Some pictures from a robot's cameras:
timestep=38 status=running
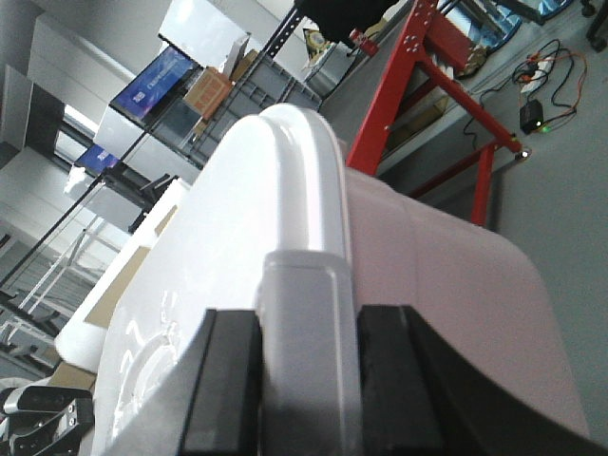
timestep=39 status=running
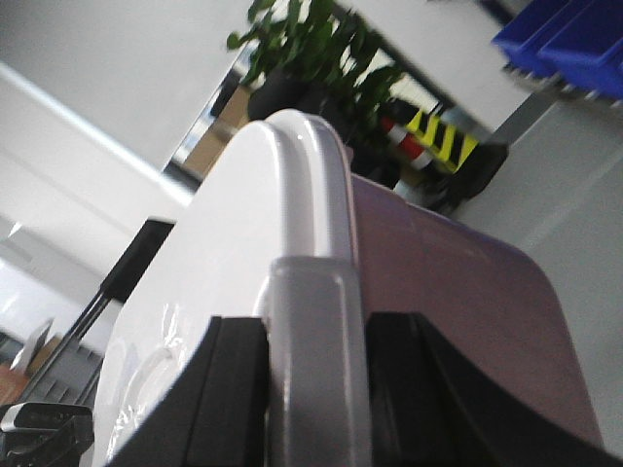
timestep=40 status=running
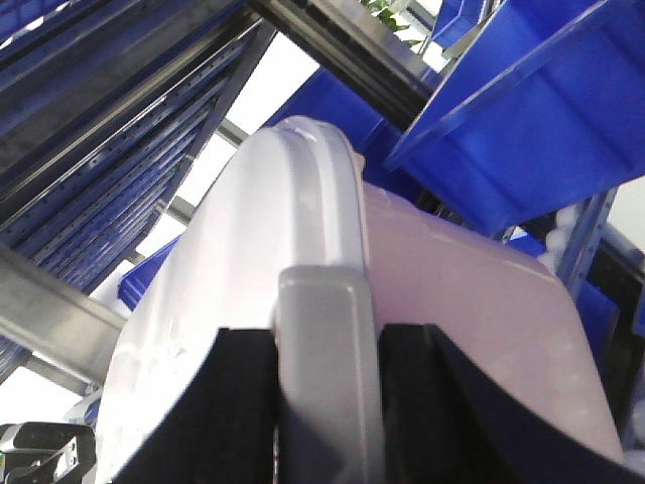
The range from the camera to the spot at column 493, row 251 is 199 mm.
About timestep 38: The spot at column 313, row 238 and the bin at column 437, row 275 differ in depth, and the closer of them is the spot at column 313, row 238.
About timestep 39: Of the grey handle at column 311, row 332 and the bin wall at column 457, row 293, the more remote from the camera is the bin wall.
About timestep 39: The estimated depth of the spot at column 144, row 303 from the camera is 285 mm.
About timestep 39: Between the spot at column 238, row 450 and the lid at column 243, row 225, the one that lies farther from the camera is the lid at column 243, row 225.
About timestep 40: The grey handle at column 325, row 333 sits 97 mm from the camera.
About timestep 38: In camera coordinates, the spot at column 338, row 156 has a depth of 129 mm.
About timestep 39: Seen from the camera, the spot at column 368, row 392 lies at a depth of 94 mm.
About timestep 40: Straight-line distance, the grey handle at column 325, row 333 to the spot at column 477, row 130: 462 mm.
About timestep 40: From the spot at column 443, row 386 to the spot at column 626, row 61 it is 377 mm.
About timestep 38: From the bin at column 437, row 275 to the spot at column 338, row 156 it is 43 mm.
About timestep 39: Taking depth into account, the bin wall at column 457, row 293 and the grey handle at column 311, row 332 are 98 mm apart.
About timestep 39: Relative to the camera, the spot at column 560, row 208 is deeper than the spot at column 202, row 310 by 1457 mm.
